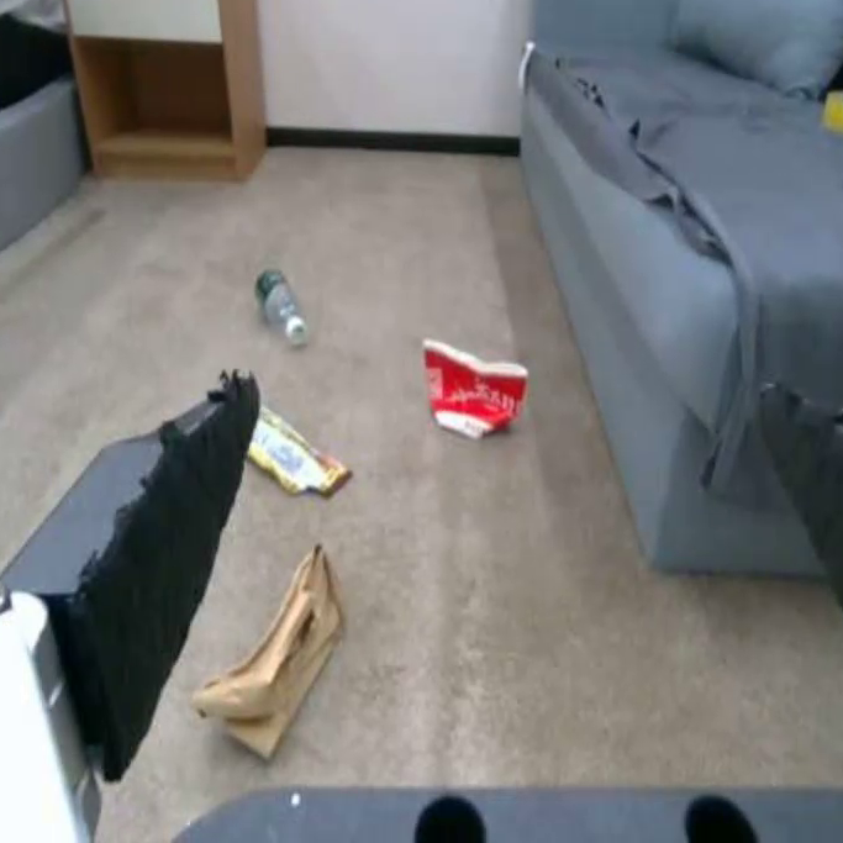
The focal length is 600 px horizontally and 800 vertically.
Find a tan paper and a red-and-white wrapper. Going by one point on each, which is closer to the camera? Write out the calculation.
Tan paper: at (257, 696), depth ≈ 51.3 cm
Red-and-white wrapper: at (475, 394), depth ≈ 89.2 cm
Depths: 51.3 < 89.2
Answer: tan paper
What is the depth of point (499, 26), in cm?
183.8
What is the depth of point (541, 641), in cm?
64.2
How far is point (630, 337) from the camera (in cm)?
77.8
